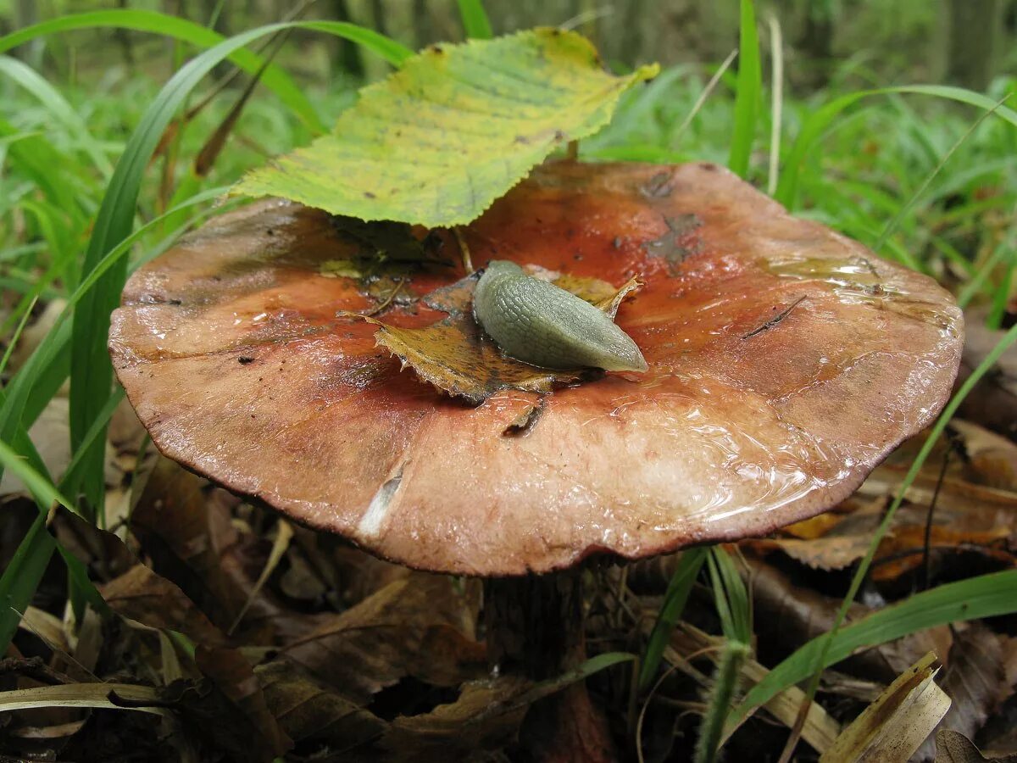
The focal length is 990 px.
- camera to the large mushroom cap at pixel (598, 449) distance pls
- 12.0 cm
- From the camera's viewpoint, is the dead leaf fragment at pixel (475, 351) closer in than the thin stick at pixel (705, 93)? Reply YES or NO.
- YES
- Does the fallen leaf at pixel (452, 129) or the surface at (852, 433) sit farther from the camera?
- the fallen leaf at pixel (452, 129)
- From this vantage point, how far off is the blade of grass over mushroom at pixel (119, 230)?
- 16.2 cm
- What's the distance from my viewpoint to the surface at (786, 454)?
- 12.0 cm
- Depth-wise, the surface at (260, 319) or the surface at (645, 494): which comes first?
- the surface at (645, 494)
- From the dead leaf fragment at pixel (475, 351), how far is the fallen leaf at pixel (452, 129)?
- 5.3 cm
